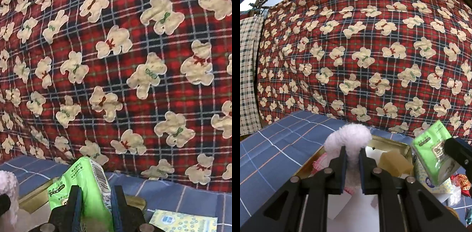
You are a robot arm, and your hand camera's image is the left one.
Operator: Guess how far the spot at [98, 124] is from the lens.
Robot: 413 mm
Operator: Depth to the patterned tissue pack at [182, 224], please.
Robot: 200 mm
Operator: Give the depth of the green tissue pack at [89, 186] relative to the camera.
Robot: 120 mm
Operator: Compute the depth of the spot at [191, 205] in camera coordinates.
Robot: 303 mm
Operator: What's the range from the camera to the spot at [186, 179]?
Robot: 375 mm
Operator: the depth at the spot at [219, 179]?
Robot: 341 mm
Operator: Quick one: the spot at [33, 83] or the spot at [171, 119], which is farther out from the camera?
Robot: the spot at [33, 83]
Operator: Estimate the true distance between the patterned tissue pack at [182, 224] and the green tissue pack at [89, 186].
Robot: 155 mm
